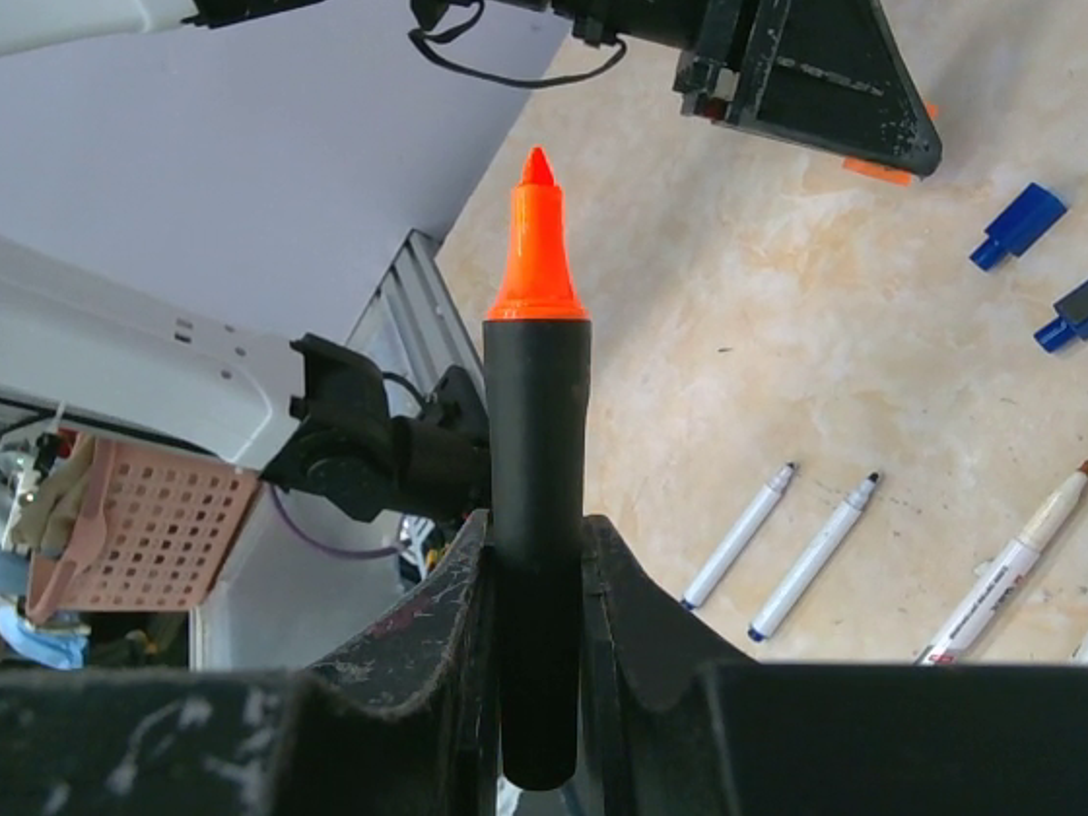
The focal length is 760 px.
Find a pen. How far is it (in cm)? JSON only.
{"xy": [816, 552], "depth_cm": 31.0}
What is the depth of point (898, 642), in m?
0.281
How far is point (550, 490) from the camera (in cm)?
11.3
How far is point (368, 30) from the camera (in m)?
0.614
